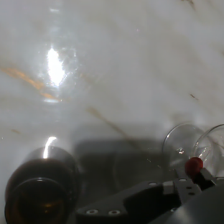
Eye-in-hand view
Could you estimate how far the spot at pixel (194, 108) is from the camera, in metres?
0.321m
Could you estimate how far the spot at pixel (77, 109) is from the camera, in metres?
0.302m
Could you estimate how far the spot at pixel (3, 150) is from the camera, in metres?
0.292m
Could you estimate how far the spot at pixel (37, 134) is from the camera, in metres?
0.296m
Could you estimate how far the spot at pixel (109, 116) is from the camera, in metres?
0.307m
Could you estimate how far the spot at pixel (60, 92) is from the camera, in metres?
0.298m
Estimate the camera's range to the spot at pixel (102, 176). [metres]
0.308m
